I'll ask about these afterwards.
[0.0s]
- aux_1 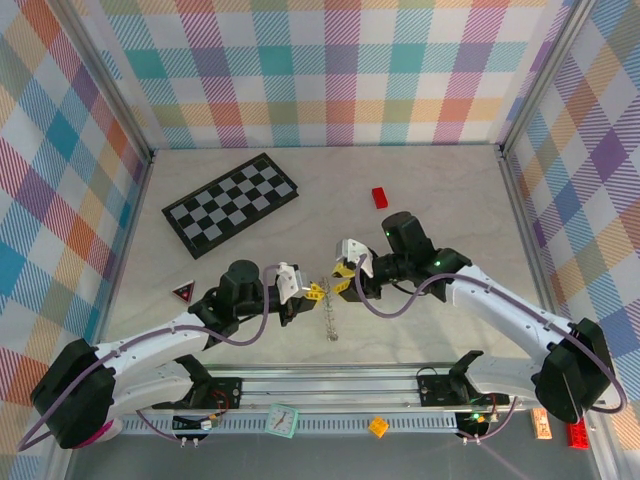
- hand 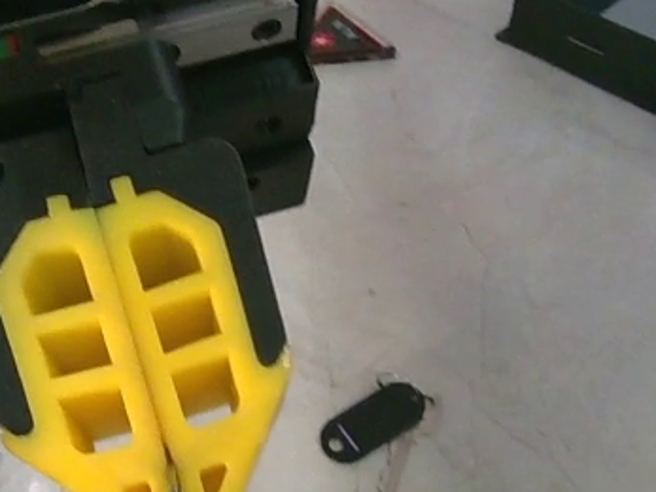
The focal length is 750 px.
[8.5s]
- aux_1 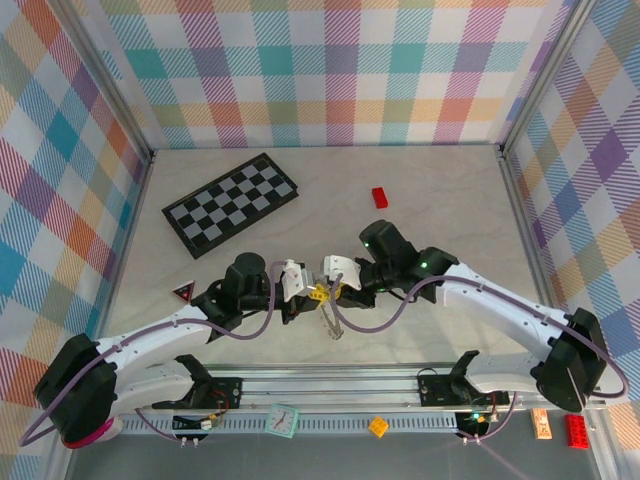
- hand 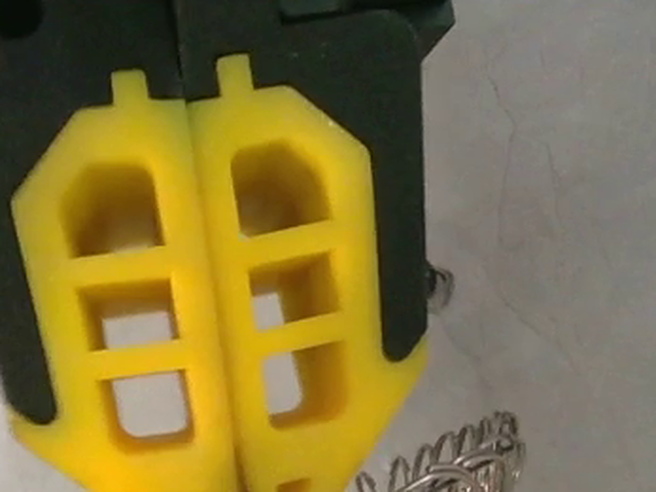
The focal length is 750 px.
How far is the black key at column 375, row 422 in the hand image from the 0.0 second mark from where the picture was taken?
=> approximately 31.3 cm
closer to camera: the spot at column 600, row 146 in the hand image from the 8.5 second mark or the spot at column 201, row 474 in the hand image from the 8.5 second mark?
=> the spot at column 201, row 474 in the hand image from the 8.5 second mark
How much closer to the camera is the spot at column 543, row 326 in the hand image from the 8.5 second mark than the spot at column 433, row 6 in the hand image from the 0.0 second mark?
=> 21.2 cm
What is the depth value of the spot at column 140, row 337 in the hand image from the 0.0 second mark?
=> approximately 11.9 cm
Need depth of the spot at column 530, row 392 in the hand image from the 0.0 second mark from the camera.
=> approximately 32.9 cm
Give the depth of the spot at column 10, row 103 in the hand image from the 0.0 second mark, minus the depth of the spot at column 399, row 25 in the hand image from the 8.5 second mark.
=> 4.0 cm
